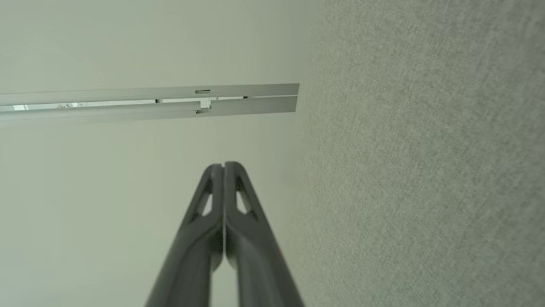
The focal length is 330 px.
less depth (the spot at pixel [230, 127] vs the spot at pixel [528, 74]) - the spot at pixel [528, 74]
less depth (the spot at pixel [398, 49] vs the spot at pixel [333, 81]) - the spot at pixel [398, 49]
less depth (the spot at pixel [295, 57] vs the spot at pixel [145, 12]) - the spot at pixel [145, 12]
